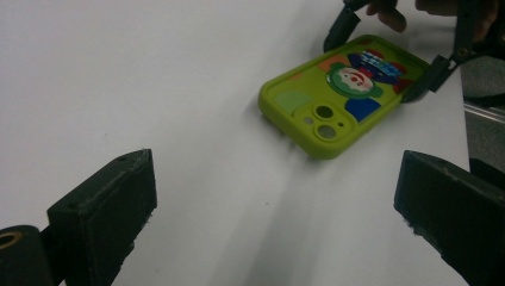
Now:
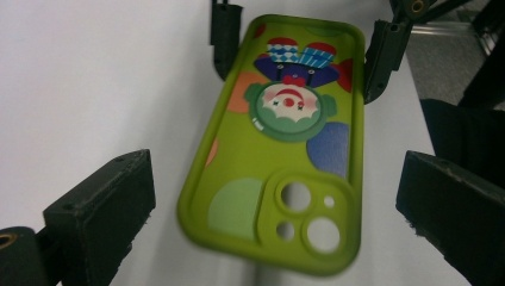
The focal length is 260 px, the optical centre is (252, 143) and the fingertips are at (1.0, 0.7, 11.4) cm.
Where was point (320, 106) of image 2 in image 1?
[372, 90]
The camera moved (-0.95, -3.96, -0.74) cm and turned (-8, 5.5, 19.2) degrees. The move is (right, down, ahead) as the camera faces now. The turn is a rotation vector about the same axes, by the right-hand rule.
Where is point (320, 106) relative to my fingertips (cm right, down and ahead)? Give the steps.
Same point in image 1: (372, 90)
Lens distortion: small
With the camera's turn undone = (372, 90) rotated by (8, -5.5, -19.2) degrees = (318, 21)
Disparity in y = 21 - 106 = -85 px
Pixels from centre = 21 - 143 = -122 px
Depth = (focal length * move down - pixels from centre * move ahead) / disparity = (260 * (-3.96) - (-122) * (-0.74)) / (-85) = (-1029.6 - 90.28) / (-85) = -1119.88 / (-85) = 13.2 cm
Right of the camera = (x - centre x) * depth / focal length = (320 - 252) * 13.2 / 260 = 3.5 cm
Down from the camera = (y - centre y) * depth / focal length = (106 - 143) * 13.2 / 260 = -1.9 cm
Offset = (right, down, depth) - fingertips = (3.5, -1.9, 13.2) - (1.0, 0.7, 11.4) = (2.5, -2.6, 1.8) cm
Between the fingers? no
